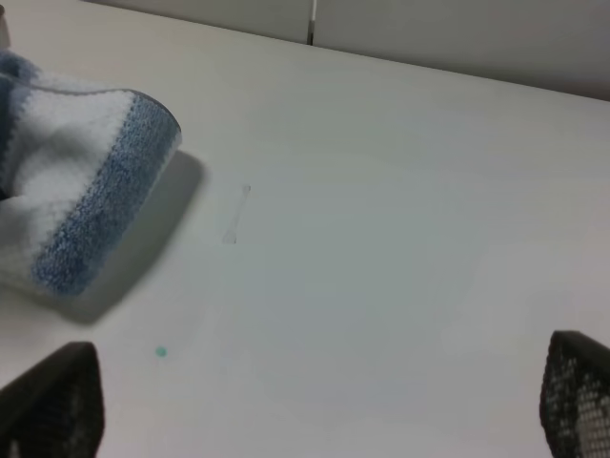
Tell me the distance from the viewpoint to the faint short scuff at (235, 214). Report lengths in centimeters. Maybe 48.5 cm.
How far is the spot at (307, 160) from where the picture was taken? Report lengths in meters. That's 0.536 m.
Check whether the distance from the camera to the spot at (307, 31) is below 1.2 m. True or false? True
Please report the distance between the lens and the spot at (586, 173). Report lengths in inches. The spot at (586, 173) sits about 21.9 in away.
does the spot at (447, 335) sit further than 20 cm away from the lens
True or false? True
